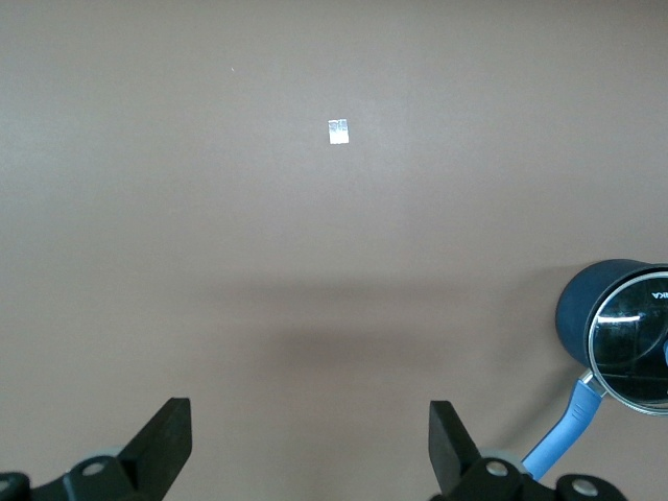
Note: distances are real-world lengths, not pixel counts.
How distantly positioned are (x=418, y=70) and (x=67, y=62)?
1.496 ft

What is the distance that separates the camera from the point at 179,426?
0.14 meters

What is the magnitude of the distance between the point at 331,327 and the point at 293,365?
80mm

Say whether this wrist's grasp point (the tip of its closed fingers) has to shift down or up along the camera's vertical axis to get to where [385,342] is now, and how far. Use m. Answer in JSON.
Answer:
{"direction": "down", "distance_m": 0.062}

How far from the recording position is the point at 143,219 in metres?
0.55

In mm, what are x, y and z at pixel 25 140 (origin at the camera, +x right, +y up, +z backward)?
(-421, 155, -542)

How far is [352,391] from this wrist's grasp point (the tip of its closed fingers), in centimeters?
44.6

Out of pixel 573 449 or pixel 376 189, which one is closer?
pixel 376 189

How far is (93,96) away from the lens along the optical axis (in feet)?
1.74

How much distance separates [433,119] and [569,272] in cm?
28.0

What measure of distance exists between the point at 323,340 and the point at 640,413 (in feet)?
1.53

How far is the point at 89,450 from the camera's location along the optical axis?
0.61 metres

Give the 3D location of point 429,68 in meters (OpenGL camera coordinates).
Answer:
(0.118, 0.238, -0.513)

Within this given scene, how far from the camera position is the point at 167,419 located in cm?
13.2

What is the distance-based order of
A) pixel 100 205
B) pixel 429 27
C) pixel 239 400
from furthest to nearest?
pixel 239 400
pixel 100 205
pixel 429 27

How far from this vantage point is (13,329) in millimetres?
586

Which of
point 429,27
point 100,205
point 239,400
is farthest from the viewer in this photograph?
point 239,400

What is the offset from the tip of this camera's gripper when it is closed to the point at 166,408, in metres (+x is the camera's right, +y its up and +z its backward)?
(-0.049, 0.009, 0.025)

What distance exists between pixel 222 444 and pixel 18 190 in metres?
0.46

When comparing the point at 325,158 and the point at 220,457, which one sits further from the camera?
the point at 220,457

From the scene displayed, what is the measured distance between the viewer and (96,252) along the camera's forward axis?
0.56 meters

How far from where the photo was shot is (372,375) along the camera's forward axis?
1.912 ft

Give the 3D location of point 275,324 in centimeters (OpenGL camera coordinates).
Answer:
(-8.8, -9.8, -57.4)

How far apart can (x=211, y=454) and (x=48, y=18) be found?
0.64 metres

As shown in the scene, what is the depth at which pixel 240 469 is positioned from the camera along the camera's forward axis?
2.005ft

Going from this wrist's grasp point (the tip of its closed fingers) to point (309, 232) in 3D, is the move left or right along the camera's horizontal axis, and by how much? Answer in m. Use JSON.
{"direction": "left", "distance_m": 0.027}
